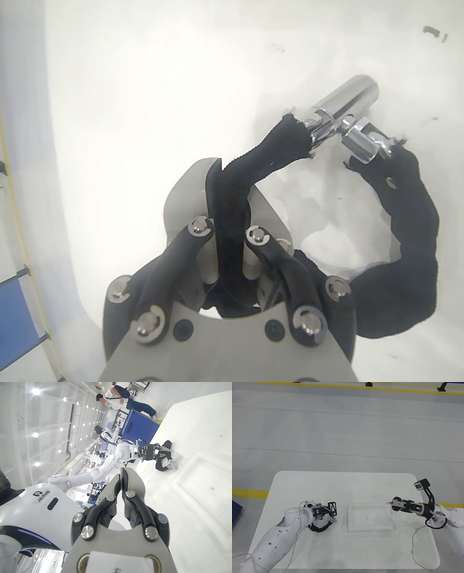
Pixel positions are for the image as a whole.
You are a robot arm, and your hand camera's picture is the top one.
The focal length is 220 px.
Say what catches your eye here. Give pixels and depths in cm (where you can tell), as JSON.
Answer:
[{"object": "white table", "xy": [142, 77], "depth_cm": 19.0}, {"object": "black sleeved cable lock", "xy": [412, 232]}]

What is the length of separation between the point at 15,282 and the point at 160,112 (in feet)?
12.329

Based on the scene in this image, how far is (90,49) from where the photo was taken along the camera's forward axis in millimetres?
211

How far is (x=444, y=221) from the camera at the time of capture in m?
0.116

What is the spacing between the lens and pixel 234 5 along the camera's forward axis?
0.135 meters

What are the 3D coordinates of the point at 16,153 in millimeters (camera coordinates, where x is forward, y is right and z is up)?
(1858, -1982, 332)

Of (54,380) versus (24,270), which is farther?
(54,380)

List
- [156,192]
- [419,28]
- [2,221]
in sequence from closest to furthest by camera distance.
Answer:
[419,28] < [156,192] < [2,221]

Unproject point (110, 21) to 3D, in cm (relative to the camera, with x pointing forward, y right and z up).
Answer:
(18.8, -11.6, 16.0)

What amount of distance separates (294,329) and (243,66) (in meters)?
0.151

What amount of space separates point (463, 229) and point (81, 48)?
0.358 metres

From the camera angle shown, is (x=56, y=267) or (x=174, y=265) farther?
(x=56, y=267)

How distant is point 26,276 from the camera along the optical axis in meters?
2.582

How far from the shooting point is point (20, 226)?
7.503 feet

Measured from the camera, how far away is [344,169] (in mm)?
135

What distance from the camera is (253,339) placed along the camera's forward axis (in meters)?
0.060

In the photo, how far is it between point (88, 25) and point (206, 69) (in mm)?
157

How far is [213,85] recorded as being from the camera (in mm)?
160
